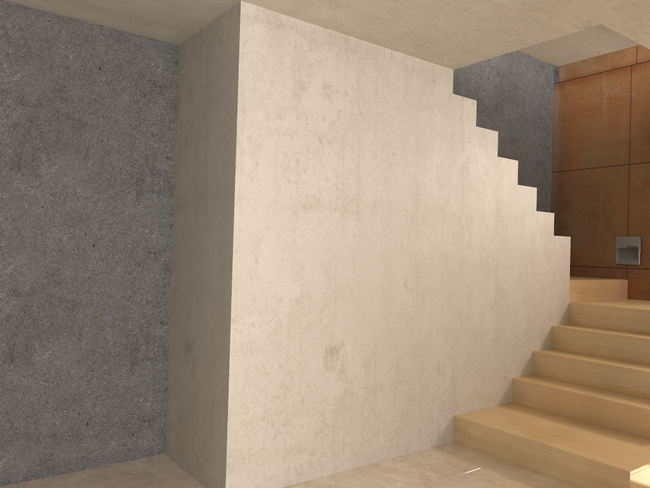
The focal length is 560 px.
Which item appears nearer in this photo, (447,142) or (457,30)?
(457,30)

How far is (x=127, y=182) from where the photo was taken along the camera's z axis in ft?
10.8

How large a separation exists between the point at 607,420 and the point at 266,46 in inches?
122

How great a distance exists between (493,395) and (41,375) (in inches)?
116

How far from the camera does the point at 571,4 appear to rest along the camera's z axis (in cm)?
275

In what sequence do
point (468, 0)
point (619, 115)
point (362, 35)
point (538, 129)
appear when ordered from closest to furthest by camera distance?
point (468, 0)
point (362, 35)
point (619, 115)
point (538, 129)

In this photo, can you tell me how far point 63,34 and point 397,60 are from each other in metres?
1.91

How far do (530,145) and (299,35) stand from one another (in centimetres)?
345

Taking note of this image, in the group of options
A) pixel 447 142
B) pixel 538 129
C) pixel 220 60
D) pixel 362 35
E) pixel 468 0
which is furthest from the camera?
pixel 538 129

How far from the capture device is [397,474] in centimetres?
321

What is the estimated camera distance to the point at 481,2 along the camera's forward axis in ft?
9.07

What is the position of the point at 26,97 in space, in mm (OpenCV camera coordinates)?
(-1568, -770, 2962)

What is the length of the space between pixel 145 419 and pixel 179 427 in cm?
25

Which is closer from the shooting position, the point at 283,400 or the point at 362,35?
the point at 283,400

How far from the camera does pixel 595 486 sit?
3.02 metres

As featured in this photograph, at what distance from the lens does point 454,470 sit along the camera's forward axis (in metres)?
3.29

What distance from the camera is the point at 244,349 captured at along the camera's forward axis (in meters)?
2.84

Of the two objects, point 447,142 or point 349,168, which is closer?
point 349,168

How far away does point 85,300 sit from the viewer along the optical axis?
10.3 ft

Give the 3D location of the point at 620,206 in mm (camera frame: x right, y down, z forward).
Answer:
(2794, -357, 5324)

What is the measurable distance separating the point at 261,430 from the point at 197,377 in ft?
1.57

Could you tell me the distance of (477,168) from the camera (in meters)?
3.93

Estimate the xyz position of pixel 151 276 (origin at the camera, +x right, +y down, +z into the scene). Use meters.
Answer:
(-1.04, 0.19, 3.37)
